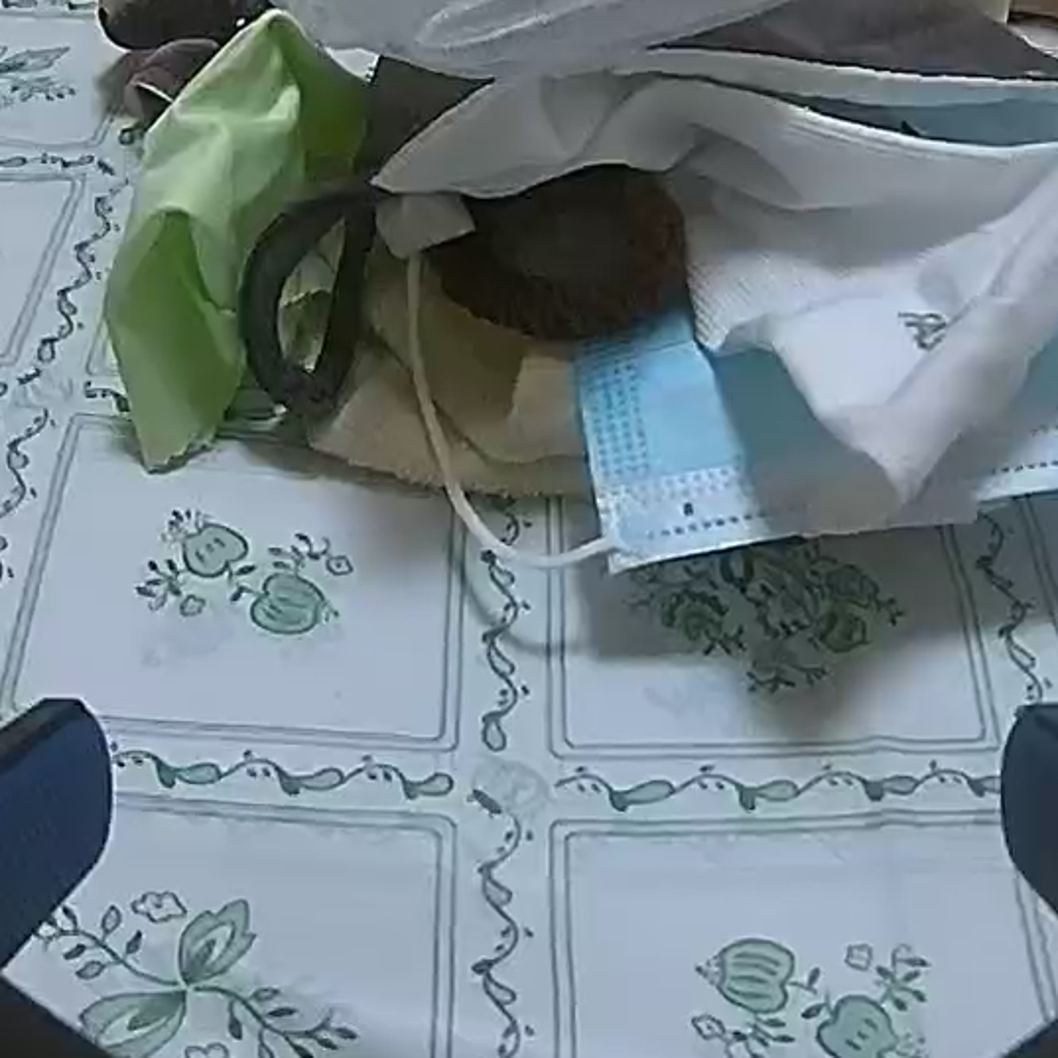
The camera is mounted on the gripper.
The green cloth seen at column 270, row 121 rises 2.5 inches from the work surface.
